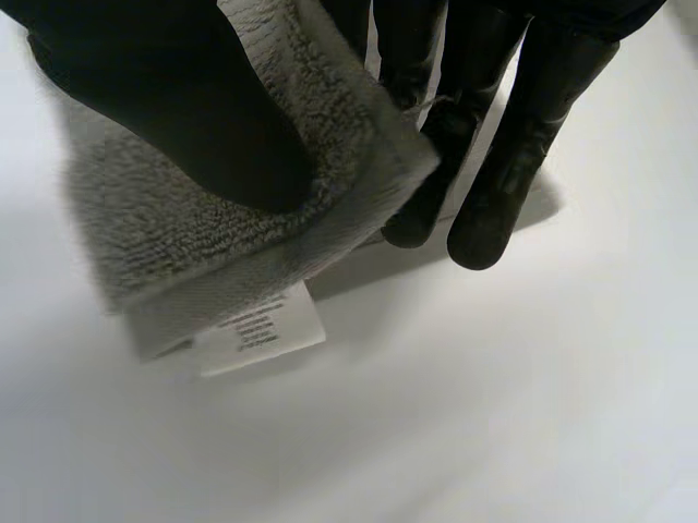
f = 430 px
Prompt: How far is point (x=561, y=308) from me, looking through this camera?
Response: Roughly 300 millimeters.

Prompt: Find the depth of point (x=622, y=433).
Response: Roughly 293 millimeters.

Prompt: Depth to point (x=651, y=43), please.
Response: Roughly 413 millimeters.

